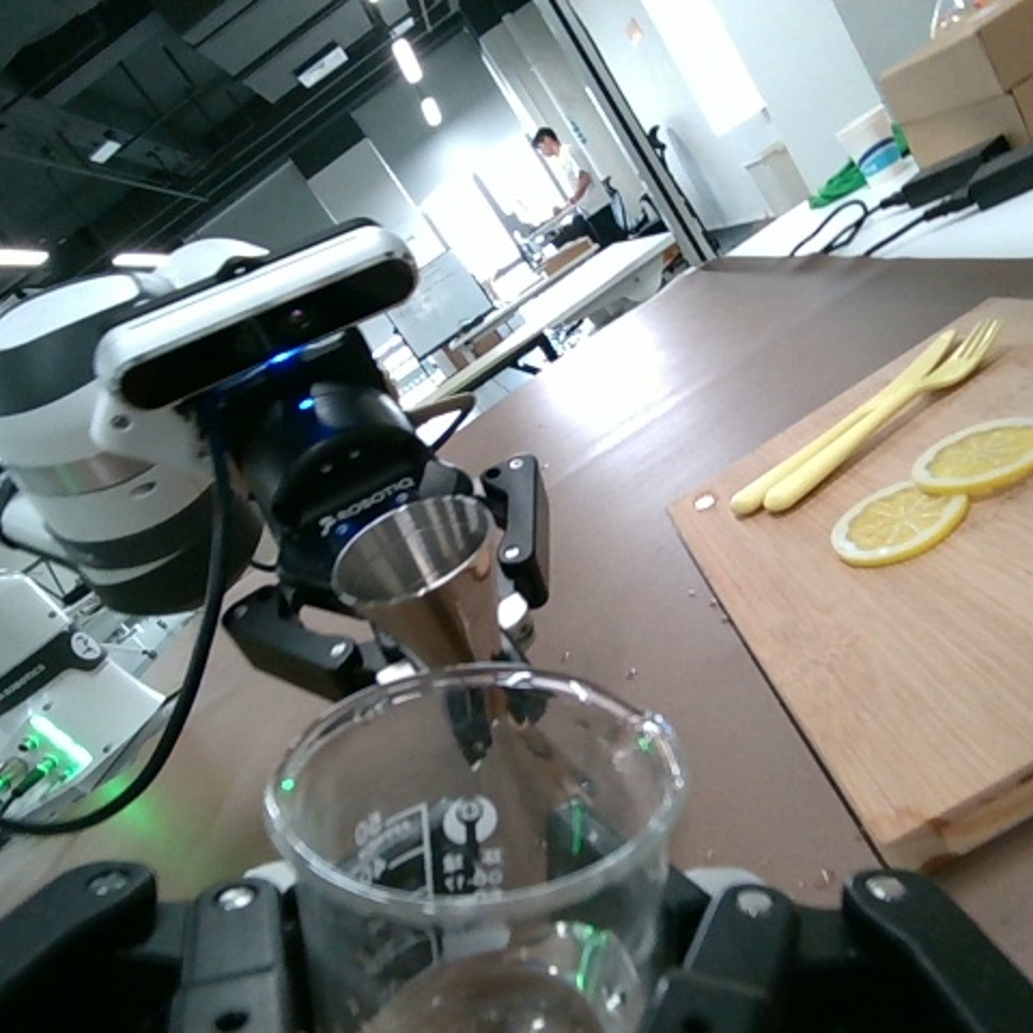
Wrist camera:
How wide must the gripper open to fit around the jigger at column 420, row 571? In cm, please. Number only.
4.5
